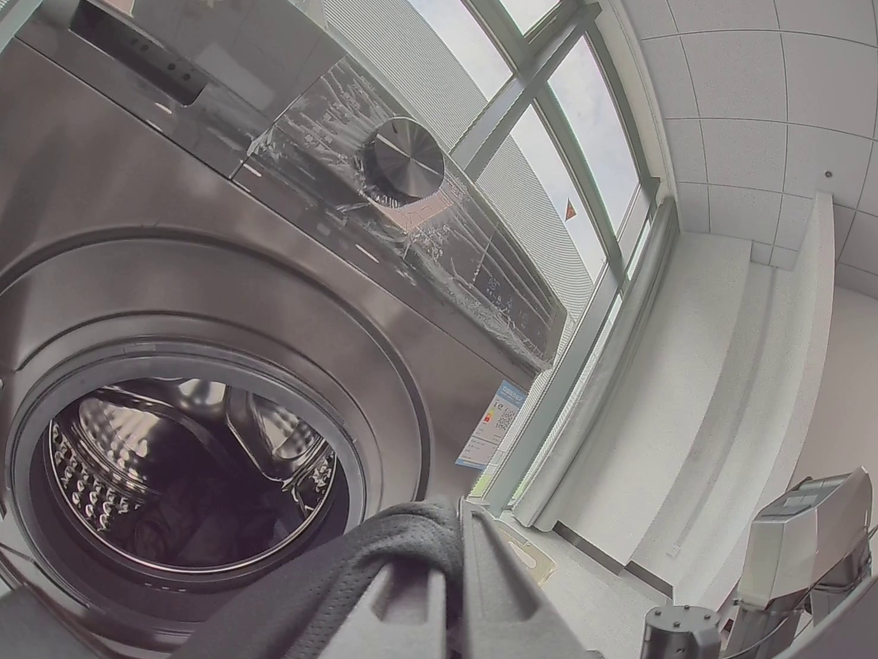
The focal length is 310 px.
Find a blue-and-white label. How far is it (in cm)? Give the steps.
Location: (508, 401)
Endpoints: (469, 467), (515, 388)
Span in pixels = √((515 - 469)² + (467 - 388)²) = 91 px
True span ≈ 11.2 cm
Depth = focal length · true span / span in pixels = 310 · 11.2 / 91 = 38.2 cm
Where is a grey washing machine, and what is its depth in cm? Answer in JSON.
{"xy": [239, 319], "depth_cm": 17.9}
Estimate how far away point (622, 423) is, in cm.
210.5
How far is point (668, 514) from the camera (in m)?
1.840
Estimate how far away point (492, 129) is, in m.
1.027
